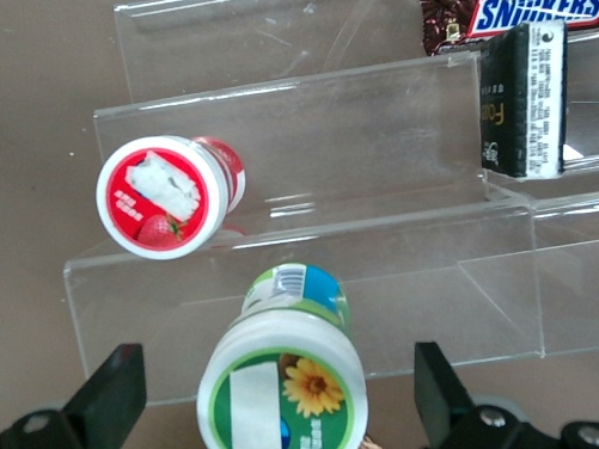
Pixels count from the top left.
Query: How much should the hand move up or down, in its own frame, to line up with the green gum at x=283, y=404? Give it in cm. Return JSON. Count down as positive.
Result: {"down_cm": 1.1}
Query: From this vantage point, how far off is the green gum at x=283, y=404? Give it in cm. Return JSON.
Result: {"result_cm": 14.1}
